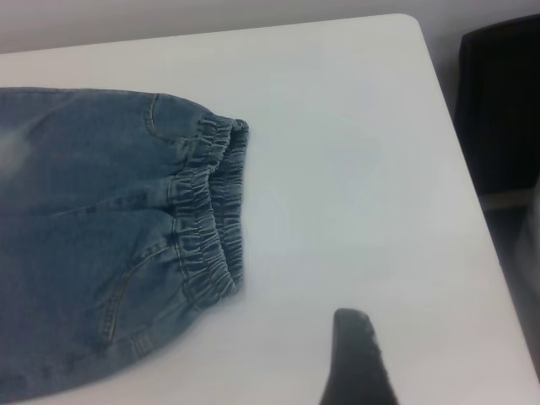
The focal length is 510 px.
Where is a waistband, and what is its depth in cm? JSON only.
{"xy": [212, 219], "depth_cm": 49.1}
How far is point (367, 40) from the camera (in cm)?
63.0
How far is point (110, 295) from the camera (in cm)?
45.8
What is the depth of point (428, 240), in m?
0.462
